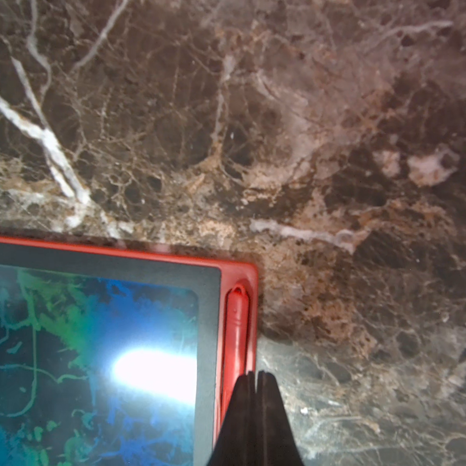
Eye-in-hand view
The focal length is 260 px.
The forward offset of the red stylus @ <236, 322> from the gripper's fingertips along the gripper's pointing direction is 1.9 cm.
